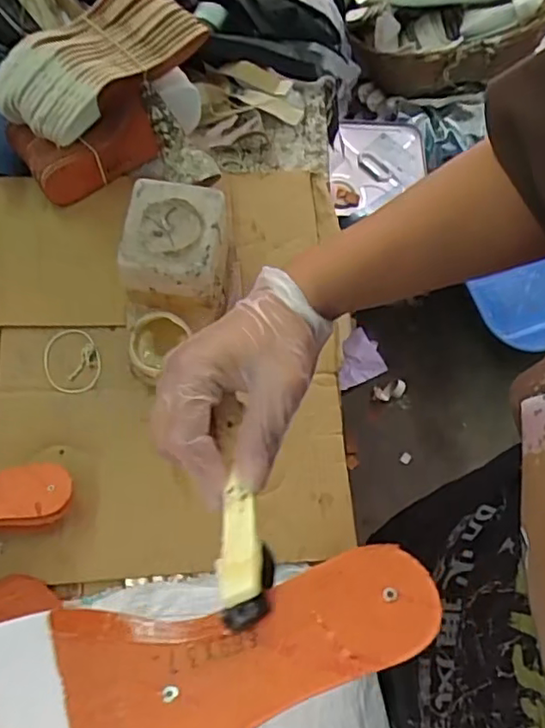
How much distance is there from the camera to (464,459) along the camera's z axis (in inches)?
56.94

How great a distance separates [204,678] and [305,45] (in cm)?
90.3

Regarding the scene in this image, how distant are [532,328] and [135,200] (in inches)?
46.43

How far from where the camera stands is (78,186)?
2.656 feet

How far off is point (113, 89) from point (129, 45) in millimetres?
57

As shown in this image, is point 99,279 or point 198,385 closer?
point 198,385

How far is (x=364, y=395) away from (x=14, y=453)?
3.209ft

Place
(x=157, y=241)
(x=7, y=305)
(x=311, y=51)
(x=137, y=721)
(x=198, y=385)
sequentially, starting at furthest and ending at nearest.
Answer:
1. (x=311, y=51)
2. (x=7, y=305)
3. (x=157, y=241)
4. (x=198, y=385)
5. (x=137, y=721)

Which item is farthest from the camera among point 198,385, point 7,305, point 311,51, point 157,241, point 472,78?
point 472,78

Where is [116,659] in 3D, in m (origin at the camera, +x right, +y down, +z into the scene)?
(-0.070, 0.132, 0.270)

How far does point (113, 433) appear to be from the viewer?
0.699 metres

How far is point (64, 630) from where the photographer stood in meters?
0.274

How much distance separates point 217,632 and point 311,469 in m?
0.422

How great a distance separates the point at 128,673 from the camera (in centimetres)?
26.7

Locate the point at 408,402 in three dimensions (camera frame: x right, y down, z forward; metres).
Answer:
(0.339, 0.096, 1.508)

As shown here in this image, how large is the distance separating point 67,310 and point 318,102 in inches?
18.63

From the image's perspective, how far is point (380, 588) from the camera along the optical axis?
0.927 feet

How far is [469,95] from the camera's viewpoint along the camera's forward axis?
1.524 m

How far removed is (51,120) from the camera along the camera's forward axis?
732 millimetres

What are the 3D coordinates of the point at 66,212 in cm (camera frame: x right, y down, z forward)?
(-26.8, -19.6, 81.4)

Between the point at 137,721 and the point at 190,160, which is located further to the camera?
the point at 190,160

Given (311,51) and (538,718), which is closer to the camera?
(538,718)

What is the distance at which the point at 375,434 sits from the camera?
4.877 ft
